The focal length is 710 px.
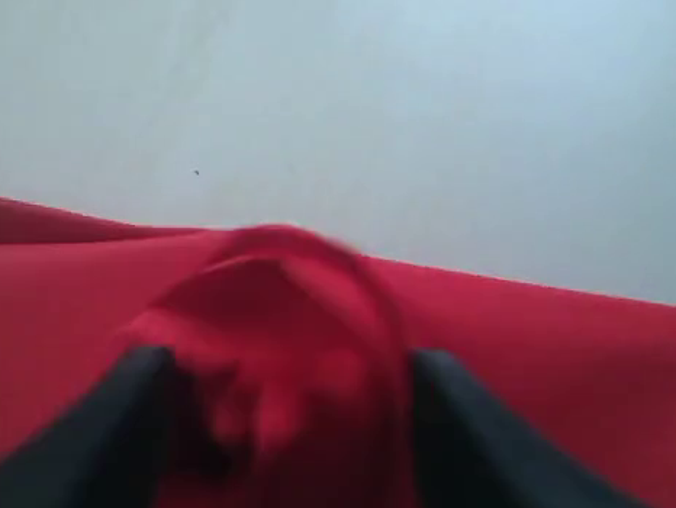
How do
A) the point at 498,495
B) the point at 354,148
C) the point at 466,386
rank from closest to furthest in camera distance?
the point at 498,495 < the point at 466,386 < the point at 354,148

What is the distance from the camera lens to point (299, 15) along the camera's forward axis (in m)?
0.251

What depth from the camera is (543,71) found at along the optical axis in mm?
240

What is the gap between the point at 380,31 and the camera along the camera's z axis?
248mm

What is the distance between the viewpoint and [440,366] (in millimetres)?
111

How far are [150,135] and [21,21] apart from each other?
0.239ft

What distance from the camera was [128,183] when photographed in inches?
9.17

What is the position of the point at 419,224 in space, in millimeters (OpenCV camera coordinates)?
(25, -9, 225)

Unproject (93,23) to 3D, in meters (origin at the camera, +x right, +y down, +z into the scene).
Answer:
(-0.090, -0.084, 0.254)

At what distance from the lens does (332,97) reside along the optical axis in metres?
0.240

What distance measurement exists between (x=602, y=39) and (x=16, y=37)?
20.7cm

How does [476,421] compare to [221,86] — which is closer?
[476,421]

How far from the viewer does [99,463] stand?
83 mm

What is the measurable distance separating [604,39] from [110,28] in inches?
6.77

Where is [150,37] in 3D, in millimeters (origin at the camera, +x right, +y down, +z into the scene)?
(-68, -78, 251)

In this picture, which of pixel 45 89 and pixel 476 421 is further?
pixel 45 89

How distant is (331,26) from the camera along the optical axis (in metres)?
0.249

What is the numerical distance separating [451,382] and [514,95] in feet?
0.512

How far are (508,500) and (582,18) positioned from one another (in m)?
0.207

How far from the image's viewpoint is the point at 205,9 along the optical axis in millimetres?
254

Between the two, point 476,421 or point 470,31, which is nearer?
point 476,421

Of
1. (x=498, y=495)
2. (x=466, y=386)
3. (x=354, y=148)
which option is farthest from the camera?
(x=354, y=148)

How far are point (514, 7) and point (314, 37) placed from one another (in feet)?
0.228
